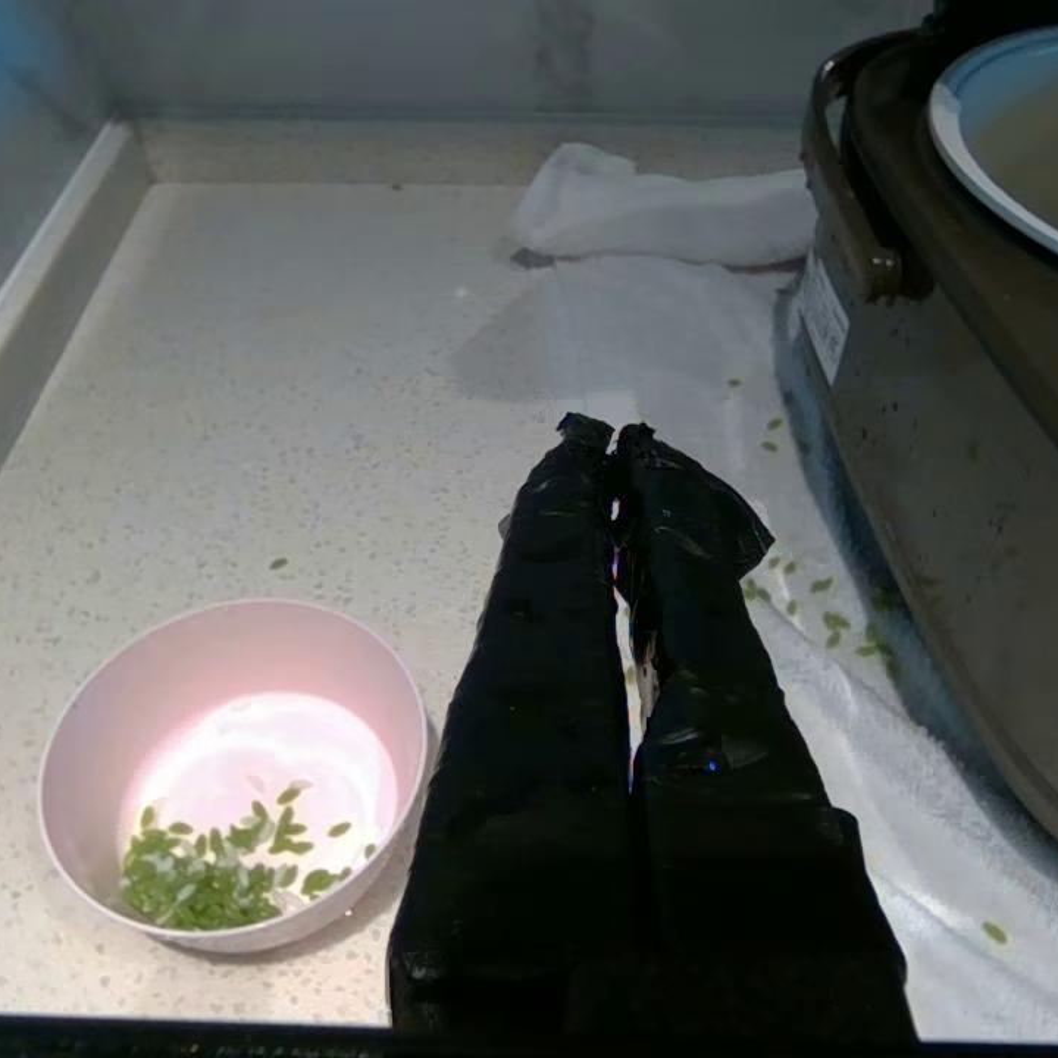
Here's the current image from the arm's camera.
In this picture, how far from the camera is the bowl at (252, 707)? Approximately 35.3 cm.
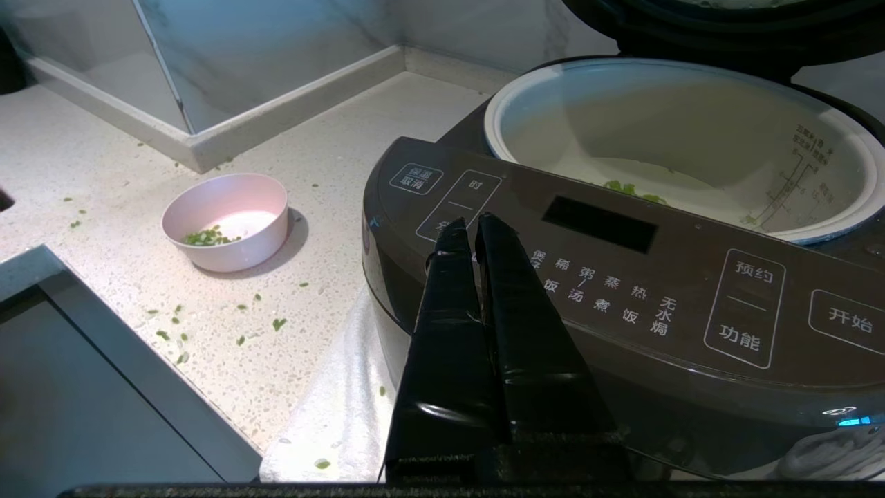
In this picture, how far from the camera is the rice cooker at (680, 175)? Approximately 40.6 cm.
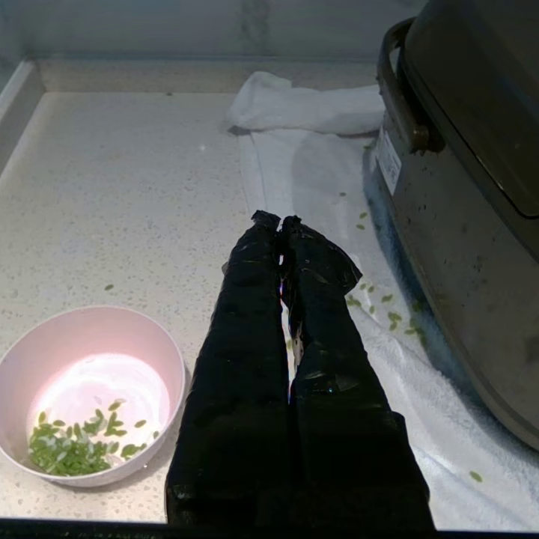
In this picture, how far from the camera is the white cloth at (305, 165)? Approximately 51.6 cm.
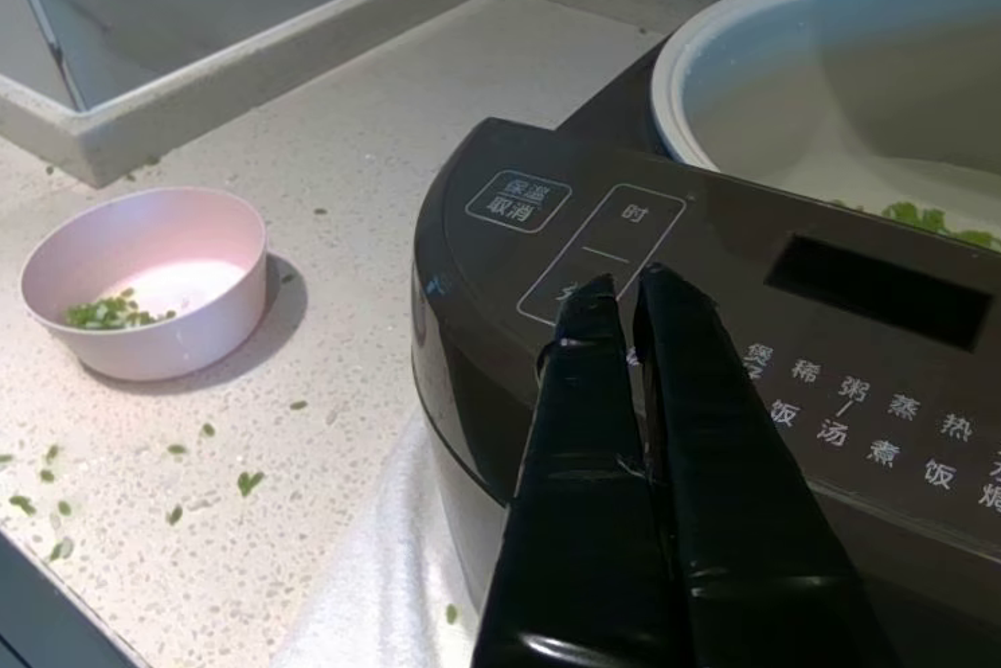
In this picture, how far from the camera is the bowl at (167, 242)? Approximately 48.7 cm.
